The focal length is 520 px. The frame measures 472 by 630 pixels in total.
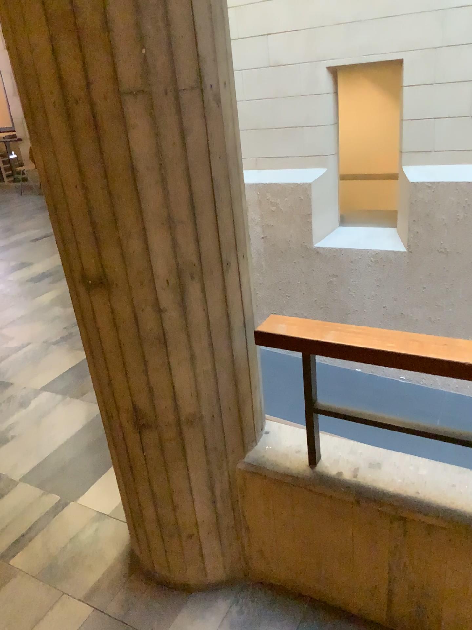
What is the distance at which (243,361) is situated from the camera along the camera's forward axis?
1519mm

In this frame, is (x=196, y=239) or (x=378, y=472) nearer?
(x=196, y=239)

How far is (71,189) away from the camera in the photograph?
1.25 meters

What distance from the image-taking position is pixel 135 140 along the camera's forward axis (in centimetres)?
116

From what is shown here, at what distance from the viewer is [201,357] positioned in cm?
141

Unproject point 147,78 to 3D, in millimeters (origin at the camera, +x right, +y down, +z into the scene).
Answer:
(-188, -493, 1125)

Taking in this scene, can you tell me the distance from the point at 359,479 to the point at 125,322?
79 centimetres

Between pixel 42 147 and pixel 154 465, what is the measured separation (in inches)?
36.5

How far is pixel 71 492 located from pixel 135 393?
41.1 inches

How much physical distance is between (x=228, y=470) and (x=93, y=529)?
2.48 ft

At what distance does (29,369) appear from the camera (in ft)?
10.8

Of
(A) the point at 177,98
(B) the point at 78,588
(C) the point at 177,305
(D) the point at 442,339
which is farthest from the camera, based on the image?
(B) the point at 78,588

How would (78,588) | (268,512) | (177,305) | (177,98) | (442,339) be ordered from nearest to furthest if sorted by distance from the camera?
(177,98) → (442,339) → (177,305) → (268,512) → (78,588)

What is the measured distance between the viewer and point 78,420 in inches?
107

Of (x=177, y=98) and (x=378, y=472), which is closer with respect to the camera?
(x=177, y=98)

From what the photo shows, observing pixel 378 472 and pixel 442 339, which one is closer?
pixel 442 339

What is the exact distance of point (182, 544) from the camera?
1.67m

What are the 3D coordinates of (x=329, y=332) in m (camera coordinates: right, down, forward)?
(0.25, 0.06, 1.36)

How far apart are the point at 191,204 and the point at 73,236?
1.03ft

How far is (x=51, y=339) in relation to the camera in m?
3.67

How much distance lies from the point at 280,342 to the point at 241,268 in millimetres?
234

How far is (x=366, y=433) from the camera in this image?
161 centimetres

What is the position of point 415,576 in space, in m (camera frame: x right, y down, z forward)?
(0.50, 0.74, 1.44)
